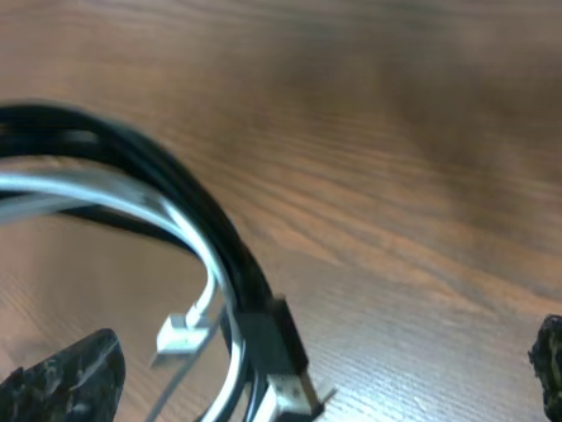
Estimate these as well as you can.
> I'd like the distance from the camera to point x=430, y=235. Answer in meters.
0.267 meters
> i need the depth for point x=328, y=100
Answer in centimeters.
33.5 centimeters
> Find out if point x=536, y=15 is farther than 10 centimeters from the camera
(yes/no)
Yes
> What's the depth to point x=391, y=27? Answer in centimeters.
31.7 centimeters
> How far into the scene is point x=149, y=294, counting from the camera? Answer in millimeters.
400 millimeters
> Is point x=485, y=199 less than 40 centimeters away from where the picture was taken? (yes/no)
Yes
